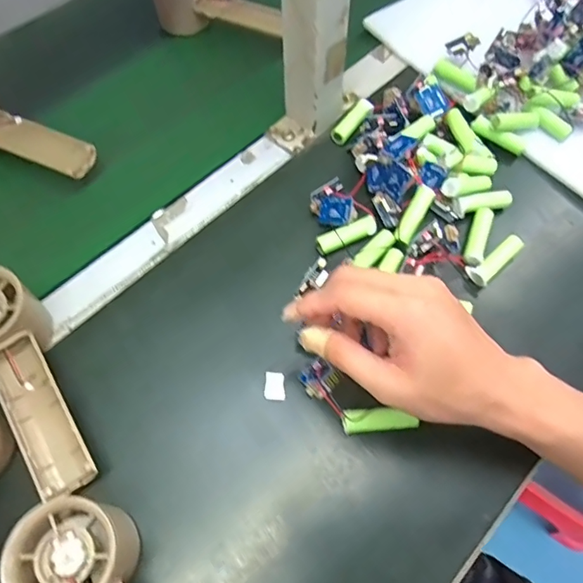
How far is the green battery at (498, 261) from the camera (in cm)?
38.7
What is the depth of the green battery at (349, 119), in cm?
45.3
